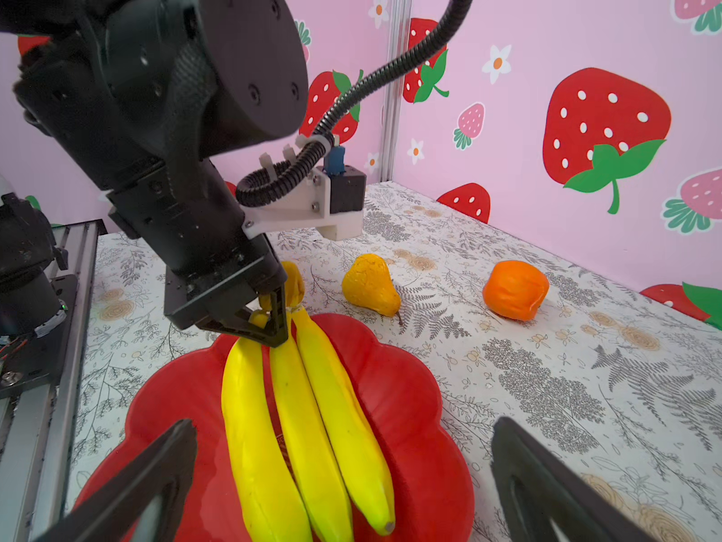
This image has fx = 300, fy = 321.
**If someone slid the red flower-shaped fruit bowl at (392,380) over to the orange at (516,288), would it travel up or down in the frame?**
up

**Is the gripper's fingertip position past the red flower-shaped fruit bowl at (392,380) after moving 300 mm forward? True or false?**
True

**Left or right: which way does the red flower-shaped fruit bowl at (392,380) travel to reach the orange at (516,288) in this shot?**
right

